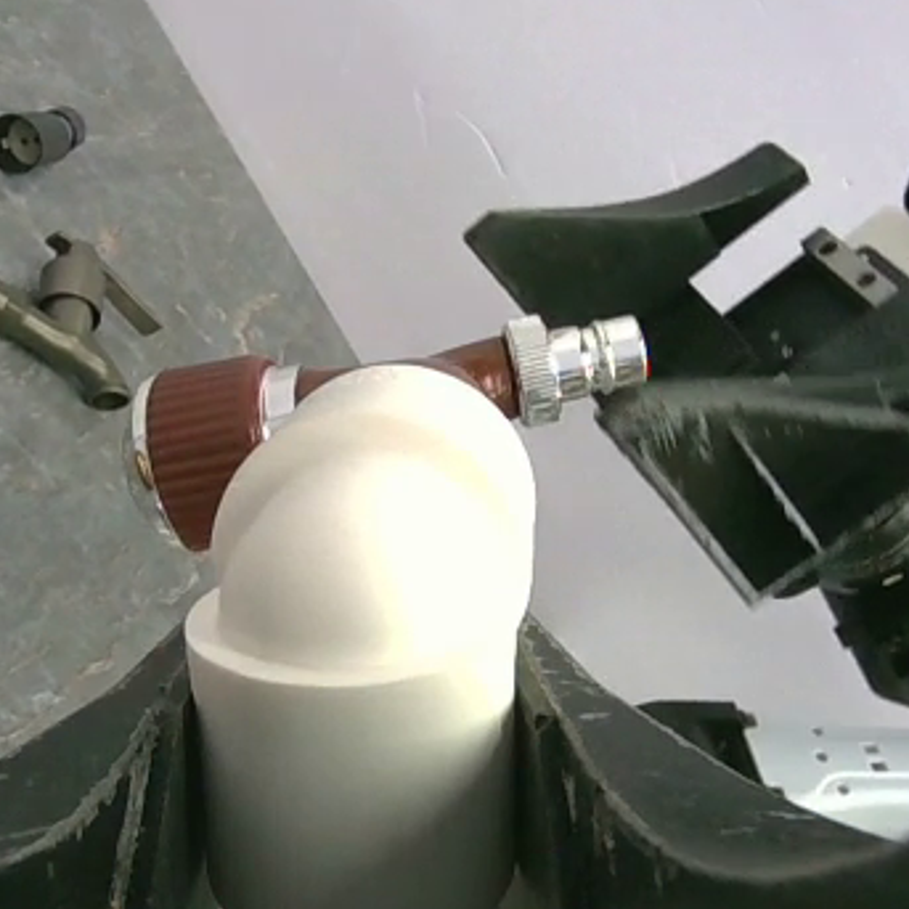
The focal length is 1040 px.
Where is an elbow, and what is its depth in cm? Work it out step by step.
Pixel: (361, 626)
Opposite edges: (187, 649), (515, 671)
Size in pixels = √((515 - 187)² + (671 - 649)²) = 329 px
Real size ≈ 3.4 cm
Depth = focal length · real size / size in pixels = 1040 · 3.4 / 329 = 10.7 cm
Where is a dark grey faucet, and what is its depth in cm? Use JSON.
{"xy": [19, 303], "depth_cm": 43.7}
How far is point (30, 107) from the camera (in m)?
0.57
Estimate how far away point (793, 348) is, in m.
0.34
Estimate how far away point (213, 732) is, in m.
0.10
